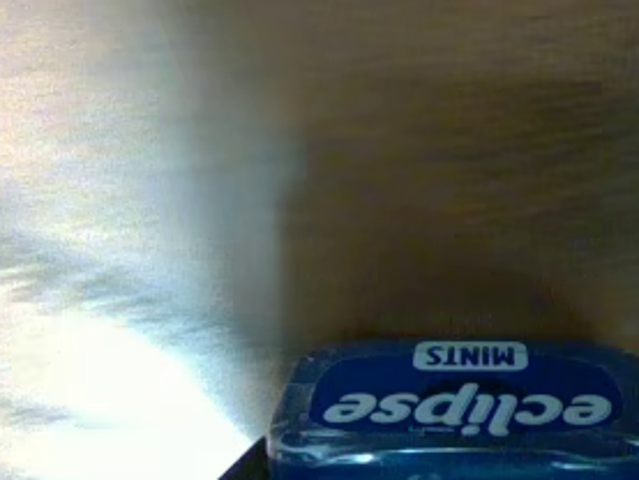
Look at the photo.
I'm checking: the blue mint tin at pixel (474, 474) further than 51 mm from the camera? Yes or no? Yes.
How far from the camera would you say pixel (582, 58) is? I'd estimate 73 mm.
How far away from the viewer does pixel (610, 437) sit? It's 68 mm away.
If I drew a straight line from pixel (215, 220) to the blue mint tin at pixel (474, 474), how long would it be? Around 41 mm, point to point.
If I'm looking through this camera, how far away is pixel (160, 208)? The camera is 91 mm from pixel (160, 208).
